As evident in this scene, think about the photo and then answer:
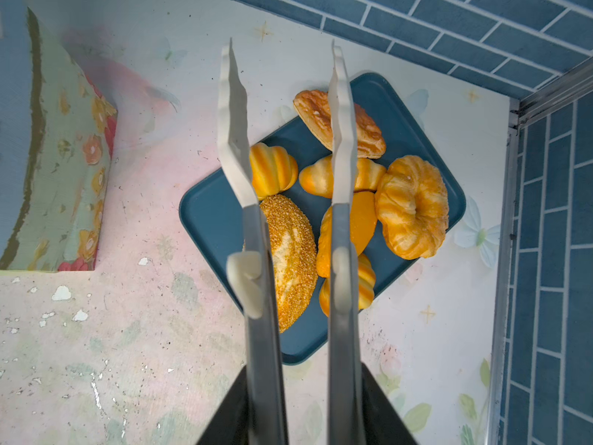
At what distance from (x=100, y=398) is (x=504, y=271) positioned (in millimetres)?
648

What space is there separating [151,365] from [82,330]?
0.310ft

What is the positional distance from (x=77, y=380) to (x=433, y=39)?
69.0cm

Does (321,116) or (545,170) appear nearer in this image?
(321,116)

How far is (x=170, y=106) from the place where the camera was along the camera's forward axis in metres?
0.375

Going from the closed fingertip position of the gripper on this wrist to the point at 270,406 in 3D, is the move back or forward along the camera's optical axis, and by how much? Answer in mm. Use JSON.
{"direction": "back", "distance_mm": 26}

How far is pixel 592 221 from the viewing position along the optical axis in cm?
36.3

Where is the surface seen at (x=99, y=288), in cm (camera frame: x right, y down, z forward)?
(-25.5, 8.1, 32.7)

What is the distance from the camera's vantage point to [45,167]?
9.39 inches

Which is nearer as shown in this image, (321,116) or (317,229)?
(321,116)

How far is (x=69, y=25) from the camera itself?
0.373 meters

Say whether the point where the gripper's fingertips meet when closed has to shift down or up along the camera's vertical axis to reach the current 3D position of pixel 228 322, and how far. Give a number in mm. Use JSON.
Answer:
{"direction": "down", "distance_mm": 75}

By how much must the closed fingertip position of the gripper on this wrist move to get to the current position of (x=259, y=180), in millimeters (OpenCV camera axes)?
(-48, -104, 237)

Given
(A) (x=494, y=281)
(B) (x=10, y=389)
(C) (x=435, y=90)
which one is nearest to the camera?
(B) (x=10, y=389)

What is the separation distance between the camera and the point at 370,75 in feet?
1.377

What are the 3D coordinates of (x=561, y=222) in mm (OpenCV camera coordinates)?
(435, -1, 403)

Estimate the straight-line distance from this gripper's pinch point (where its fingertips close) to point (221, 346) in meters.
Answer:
0.283

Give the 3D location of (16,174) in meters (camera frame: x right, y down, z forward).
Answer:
(-0.229, -0.036, 0.211)

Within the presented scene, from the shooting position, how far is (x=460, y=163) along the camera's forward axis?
1.418 feet

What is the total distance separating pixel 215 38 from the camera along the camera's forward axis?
1.319 ft

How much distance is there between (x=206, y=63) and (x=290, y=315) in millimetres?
367

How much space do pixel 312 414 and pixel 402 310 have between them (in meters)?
0.191

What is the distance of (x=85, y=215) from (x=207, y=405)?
0.268 m

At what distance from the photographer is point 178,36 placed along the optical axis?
393mm

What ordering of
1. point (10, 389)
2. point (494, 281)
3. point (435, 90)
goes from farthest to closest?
point (435, 90) → point (494, 281) → point (10, 389)

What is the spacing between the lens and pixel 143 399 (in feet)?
1.032
